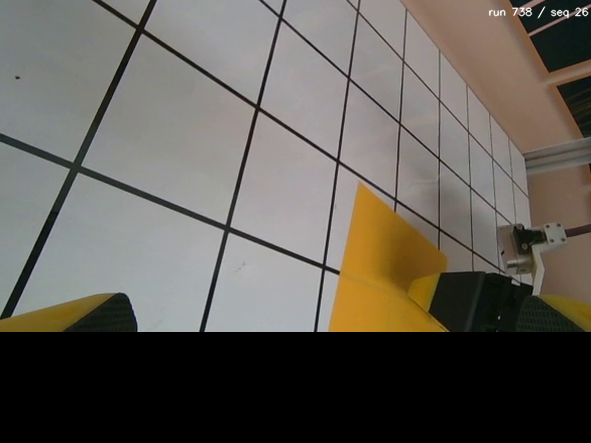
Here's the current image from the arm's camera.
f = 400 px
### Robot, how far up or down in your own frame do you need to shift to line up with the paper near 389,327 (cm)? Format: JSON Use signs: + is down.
{"down_cm": 23.5}

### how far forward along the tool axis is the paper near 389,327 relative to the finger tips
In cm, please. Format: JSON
{"value_cm": 20.4}

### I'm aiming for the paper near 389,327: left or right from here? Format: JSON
{"value": "right"}

